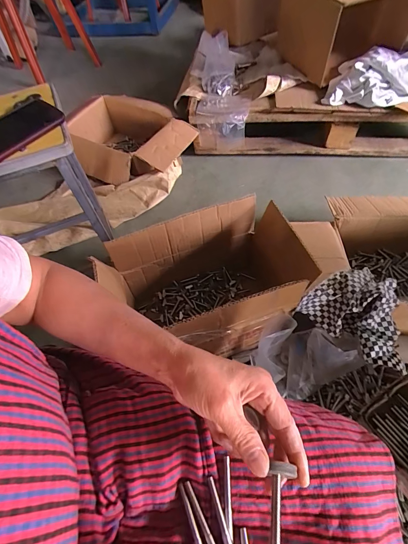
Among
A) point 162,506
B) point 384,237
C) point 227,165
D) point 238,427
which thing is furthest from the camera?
point 227,165

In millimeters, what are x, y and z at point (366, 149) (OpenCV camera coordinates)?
(627, -473, 1127)

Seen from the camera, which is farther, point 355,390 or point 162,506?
point 355,390

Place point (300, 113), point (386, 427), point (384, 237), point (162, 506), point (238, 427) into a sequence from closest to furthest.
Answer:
point (238, 427)
point (162, 506)
point (386, 427)
point (384, 237)
point (300, 113)

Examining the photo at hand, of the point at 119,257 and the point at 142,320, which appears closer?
the point at 142,320

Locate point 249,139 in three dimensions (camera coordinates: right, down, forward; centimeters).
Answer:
(17.9, -51.8, 114.5)

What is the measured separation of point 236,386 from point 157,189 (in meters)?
0.91

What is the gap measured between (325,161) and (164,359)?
3.657ft

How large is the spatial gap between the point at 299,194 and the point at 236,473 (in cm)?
93.3

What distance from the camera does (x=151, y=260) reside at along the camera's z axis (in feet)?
2.24

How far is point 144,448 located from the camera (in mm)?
298

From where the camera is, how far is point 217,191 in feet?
3.66

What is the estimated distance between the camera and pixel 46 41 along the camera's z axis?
199.6 cm

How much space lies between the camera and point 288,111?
1021 mm

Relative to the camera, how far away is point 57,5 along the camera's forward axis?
1.45 m

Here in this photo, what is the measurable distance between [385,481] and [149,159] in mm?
1025

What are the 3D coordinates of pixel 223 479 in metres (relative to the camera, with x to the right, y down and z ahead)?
(0.020, 0.206, 0.296)

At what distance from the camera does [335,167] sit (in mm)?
1084

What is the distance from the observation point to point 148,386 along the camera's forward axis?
1.095 feet

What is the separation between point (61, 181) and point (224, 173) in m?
0.63

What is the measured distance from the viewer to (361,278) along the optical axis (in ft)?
1.94

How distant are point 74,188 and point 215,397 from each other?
1.634ft

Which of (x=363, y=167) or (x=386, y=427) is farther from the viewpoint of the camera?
(x=363, y=167)
